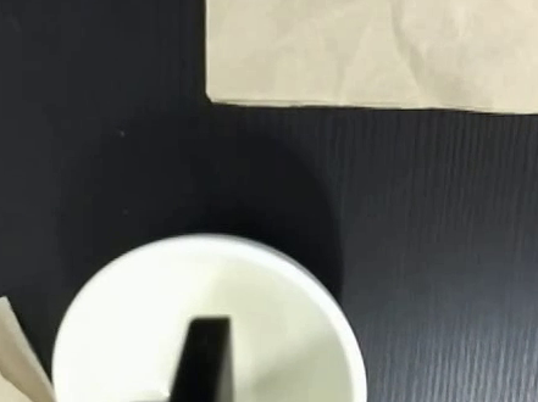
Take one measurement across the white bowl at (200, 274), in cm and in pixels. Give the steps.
Actual span ≈ 12.7 cm
Edge pixels: (64, 318), (365, 382)
Apparent span = √((365 − 64)² + (382 − 318)²) = 308 px
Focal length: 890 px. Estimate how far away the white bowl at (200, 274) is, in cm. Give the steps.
Depth = focal length × actual span / apparent span = 890 × 12.7 / 308 = 36.7 cm
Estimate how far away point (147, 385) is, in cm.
41.1
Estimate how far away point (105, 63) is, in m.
0.389
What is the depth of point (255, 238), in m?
0.408
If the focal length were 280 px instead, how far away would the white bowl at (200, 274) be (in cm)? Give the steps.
Depth = focal length × actual span / apparent span = 280 × 12.7 / 308 = 11.5 cm
